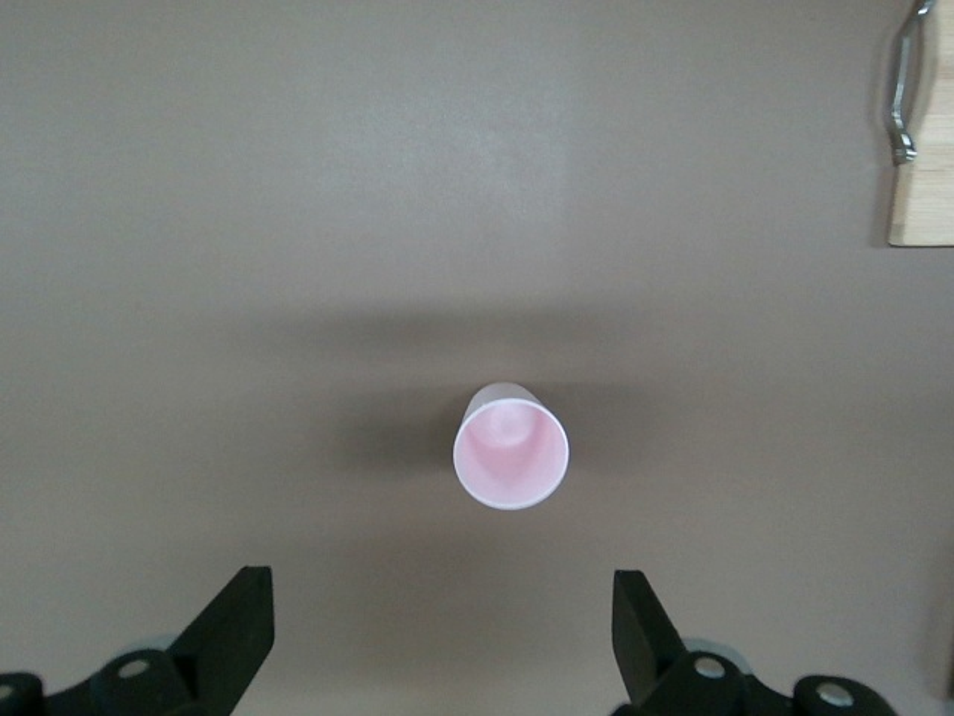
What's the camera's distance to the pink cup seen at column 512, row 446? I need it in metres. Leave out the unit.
0.461
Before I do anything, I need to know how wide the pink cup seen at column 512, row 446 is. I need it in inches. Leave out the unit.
3.1
